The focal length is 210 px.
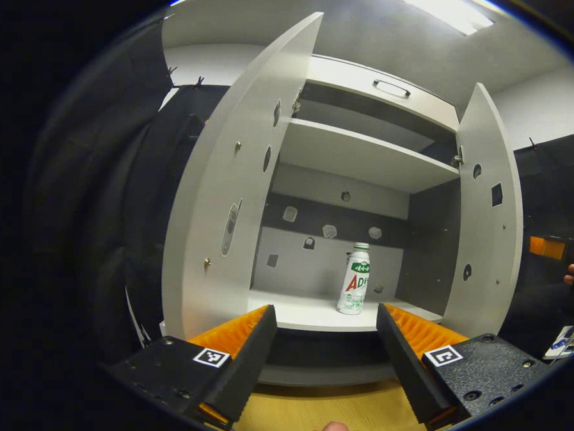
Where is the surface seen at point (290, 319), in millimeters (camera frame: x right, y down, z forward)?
(-2, 232, 356)

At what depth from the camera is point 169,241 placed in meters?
0.099

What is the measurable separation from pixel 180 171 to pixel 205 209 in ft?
2.648

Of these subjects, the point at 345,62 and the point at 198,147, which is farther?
the point at 345,62

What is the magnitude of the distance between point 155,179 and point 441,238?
42.37 inches

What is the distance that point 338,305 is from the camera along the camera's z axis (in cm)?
44.0

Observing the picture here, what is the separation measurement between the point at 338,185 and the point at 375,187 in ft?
0.430

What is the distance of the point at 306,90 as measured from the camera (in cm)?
45.5

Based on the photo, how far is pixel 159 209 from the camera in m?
0.748

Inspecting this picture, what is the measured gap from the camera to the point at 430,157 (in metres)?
0.528

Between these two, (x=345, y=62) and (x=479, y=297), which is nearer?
(x=479, y=297)

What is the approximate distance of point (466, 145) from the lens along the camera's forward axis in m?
0.354

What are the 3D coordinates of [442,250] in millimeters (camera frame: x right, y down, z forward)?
(404, 108, 419)

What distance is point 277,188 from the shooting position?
633 mm

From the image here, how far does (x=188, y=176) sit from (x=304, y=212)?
1.757ft

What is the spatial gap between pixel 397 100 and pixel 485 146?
10.48 inches

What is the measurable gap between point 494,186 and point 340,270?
523mm

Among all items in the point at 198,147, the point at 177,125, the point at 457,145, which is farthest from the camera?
the point at 177,125

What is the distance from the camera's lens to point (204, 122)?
32.29 inches

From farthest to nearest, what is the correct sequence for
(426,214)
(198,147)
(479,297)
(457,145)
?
(426,214)
(457,145)
(479,297)
(198,147)

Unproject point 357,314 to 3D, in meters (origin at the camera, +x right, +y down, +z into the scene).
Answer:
(0.156, 0.270, 0.415)

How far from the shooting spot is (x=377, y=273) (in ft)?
2.018
